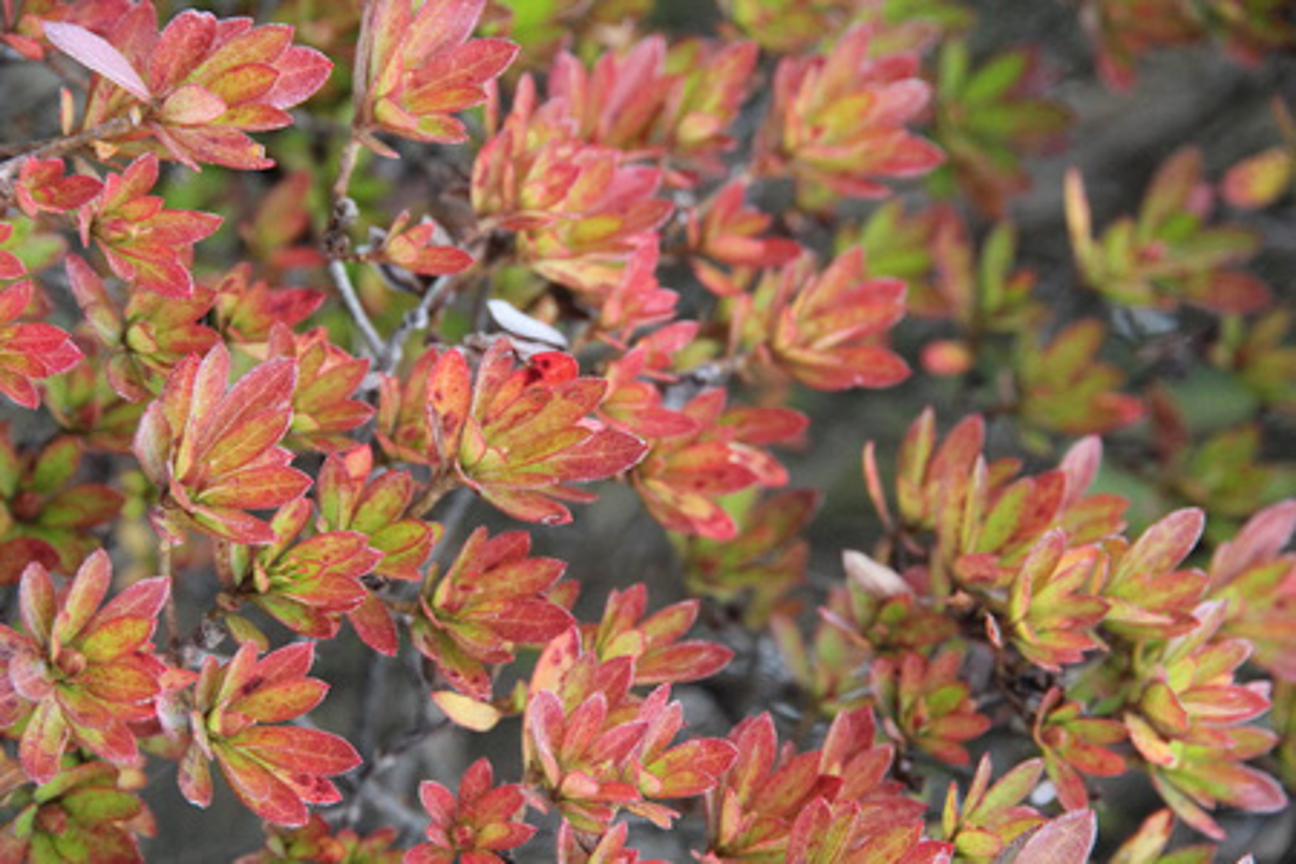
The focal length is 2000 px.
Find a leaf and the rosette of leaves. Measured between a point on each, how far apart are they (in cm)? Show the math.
Leaf: at (96, 56), depth ≈ 34.1 cm
Rosette of leaves: at (505, 430), depth ≈ 36.0 cm
Difference in the image plane ≈ 9.4 cm
Depth difference = 36.0 - 34.1 = 1.9 cm
Straight-line distance = sqrt(difference in the image plane^2 + depth difference^2) = sqrt(9.4^2 + 1.9^2) = 9.6 cm
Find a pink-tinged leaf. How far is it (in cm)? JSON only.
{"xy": [298, 750], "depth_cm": 35.0}
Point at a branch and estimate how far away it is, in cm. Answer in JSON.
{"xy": [355, 309], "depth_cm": 40.1}
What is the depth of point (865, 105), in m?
0.455
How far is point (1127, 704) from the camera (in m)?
0.404
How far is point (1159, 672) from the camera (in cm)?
39.4
